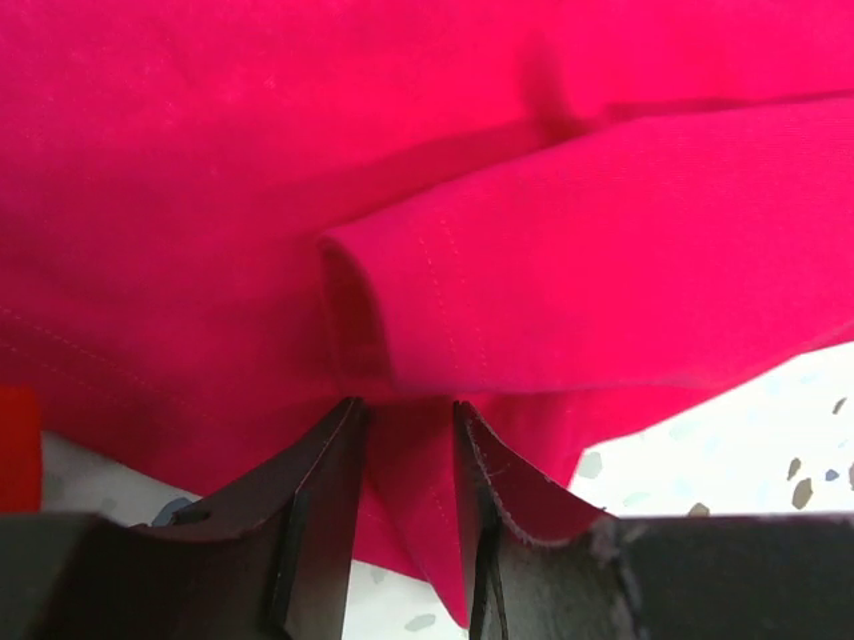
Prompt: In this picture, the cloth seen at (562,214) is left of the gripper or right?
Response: Right

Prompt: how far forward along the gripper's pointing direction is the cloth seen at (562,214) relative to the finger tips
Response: 3.7 cm

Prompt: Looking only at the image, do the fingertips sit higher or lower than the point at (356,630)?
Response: Higher

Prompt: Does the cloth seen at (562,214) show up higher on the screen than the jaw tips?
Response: Yes

